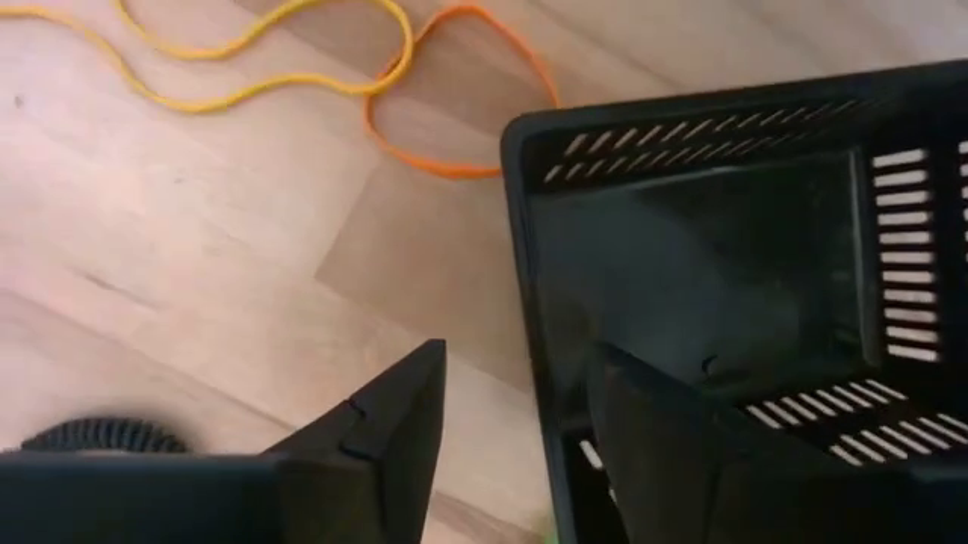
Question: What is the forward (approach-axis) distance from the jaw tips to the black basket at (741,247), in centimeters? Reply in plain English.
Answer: Only counting the approach direction, the black basket at (741,247) is forward of the fingertip plane by 7.5 cm.

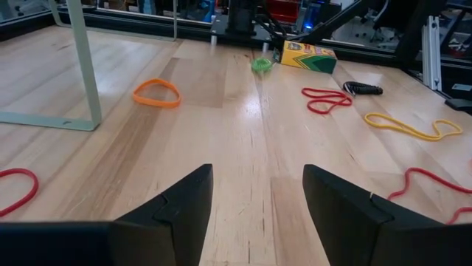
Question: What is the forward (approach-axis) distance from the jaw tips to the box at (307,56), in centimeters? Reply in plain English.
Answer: Only counting the approach direction, the box at (307,56) is forward of the fingertip plane by 35.3 cm.

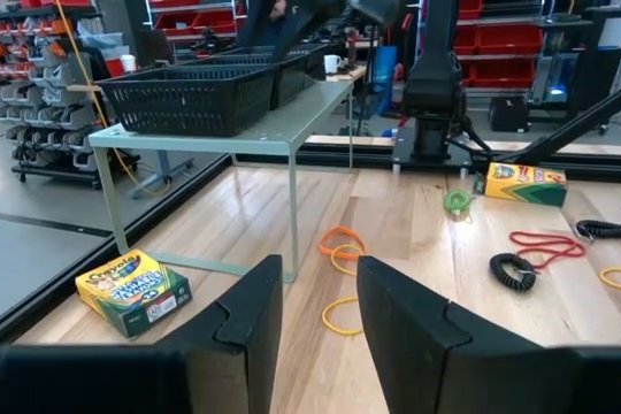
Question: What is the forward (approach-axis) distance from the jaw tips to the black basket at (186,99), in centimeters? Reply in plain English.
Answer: Only counting the approach direction, the black basket at (186,99) is forward of the fingertip plane by 25.4 cm.

